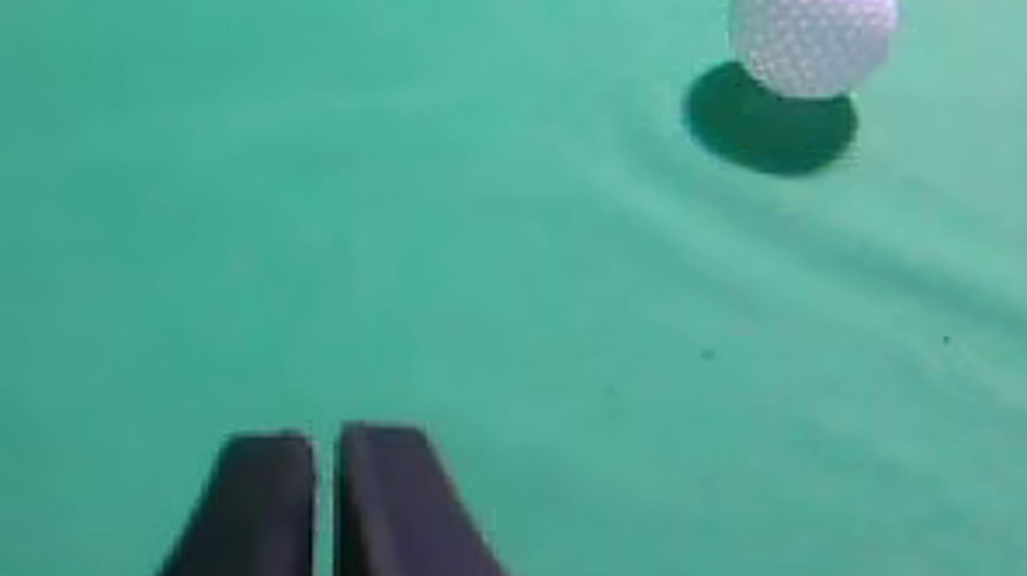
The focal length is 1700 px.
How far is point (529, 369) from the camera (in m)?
0.356
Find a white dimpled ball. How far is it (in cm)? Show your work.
Position in the image: (810, 12)
Opposite edges: (730, 19), (896, 19)
Apparent span = 896 - 730 = 166 px
Physical span ~ 3.8 cm
Depth = focal length * physical span / apparent span = 1700 * 3.8 / 166 = 38.9 cm
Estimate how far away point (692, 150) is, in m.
0.414
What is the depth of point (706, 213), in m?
0.396
